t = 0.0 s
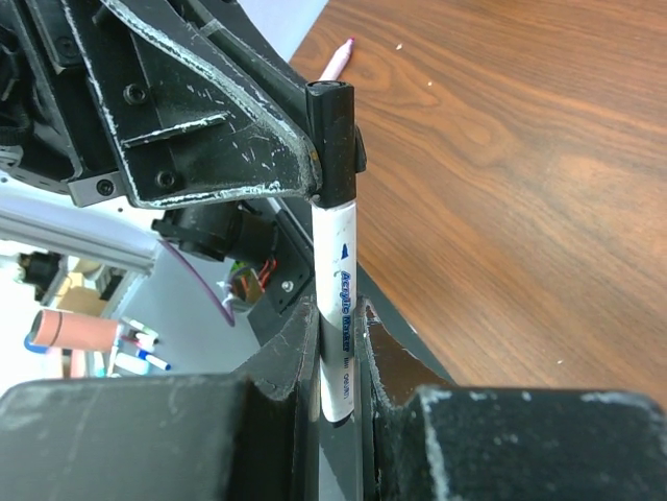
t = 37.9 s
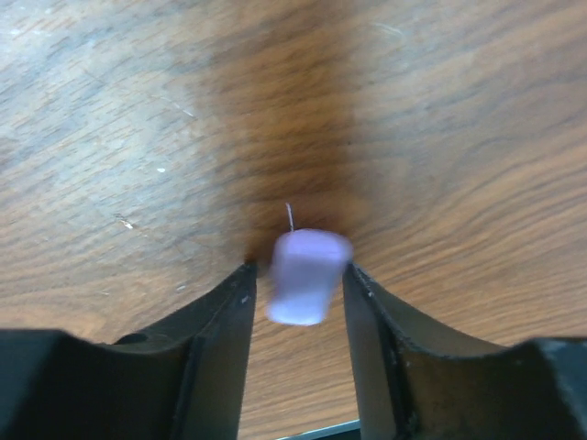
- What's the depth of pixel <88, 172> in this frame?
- Approximately 11.8 centimetres.
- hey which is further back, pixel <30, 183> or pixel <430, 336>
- Pixel <30, 183>.
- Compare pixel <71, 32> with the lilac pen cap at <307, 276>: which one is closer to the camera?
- Pixel <71, 32>.
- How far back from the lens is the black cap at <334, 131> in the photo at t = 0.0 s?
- Approximately 10.2 centimetres.
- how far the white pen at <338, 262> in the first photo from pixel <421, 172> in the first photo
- Approximately 32.6 centimetres.
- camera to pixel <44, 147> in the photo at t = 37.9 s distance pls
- Approximately 11.2 centimetres.
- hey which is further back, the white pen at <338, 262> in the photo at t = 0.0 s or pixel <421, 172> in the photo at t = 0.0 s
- Pixel <421, 172> in the photo at t = 0.0 s.
